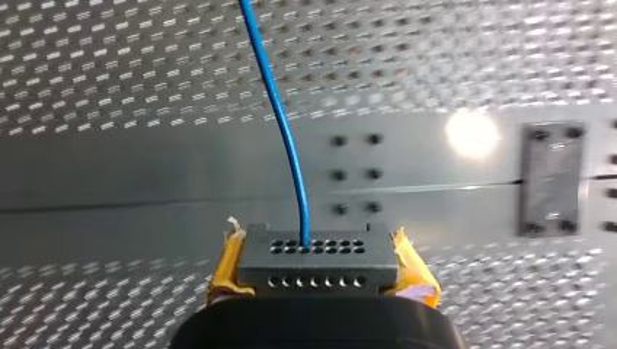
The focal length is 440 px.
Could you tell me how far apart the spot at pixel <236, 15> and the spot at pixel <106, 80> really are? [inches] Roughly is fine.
The distance is about 5in.

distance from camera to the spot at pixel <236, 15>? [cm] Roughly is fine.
I'd say 36cm.

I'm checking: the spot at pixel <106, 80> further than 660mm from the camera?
No.

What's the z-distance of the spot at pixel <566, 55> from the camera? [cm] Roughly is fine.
About 37cm.

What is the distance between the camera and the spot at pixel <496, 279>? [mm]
The depth is 399mm.

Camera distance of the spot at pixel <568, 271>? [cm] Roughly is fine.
I'd say 40cm.

